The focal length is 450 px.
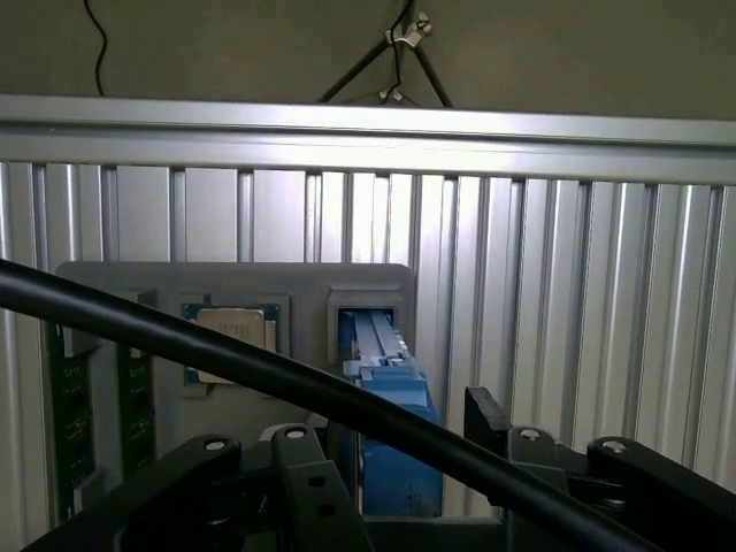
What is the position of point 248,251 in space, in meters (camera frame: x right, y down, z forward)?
(-0.069, -0.017, 0.265)

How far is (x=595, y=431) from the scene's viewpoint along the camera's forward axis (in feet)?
0.923

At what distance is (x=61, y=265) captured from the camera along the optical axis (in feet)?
0.841

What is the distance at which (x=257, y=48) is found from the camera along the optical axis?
3.475ft

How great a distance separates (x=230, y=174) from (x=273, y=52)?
94.2cm

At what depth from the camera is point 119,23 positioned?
104.8 cm

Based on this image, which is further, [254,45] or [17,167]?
[254,45]

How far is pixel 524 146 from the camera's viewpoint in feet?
0.872

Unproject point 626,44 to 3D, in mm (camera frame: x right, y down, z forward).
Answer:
(636, -582, 1101)

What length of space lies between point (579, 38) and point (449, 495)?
3.897 ft

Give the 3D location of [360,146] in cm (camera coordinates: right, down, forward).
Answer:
(-0.4, -7.8, 26.2)

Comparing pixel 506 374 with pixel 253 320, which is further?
pixel 506 374

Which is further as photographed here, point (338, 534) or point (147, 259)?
point (147, 259)

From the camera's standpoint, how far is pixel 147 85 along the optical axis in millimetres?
1056

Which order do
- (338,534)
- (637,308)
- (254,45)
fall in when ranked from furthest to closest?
(254,45)
(637,308)
(338,534)

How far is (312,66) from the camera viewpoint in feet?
3.489

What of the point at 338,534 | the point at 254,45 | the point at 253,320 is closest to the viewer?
the point at 338,534

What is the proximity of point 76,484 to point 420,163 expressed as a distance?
0.267 metres

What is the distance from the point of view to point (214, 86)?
1059 mm

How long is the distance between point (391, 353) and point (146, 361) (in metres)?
0.173

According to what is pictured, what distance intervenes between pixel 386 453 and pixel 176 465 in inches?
1.82

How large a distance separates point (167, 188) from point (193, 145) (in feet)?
0.095

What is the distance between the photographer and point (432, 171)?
0.869 feet
